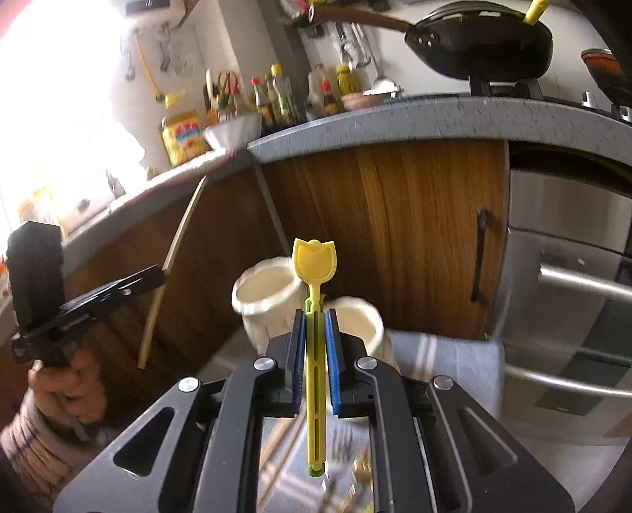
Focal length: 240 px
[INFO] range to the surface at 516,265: 247 mm
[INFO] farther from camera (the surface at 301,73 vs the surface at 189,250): The surface at 301,73
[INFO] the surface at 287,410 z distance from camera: 66 mm
